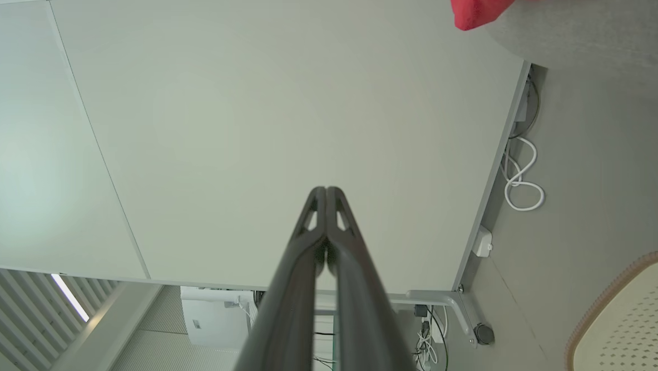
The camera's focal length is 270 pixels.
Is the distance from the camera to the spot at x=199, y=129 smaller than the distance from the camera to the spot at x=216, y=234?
Yep.
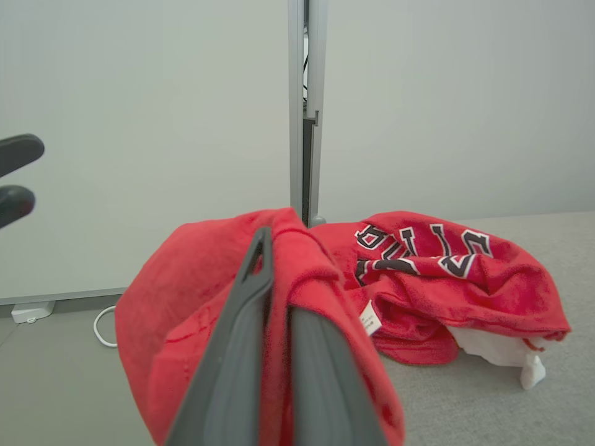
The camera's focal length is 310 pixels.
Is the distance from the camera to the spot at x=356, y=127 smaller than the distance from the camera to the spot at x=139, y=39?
Nope.
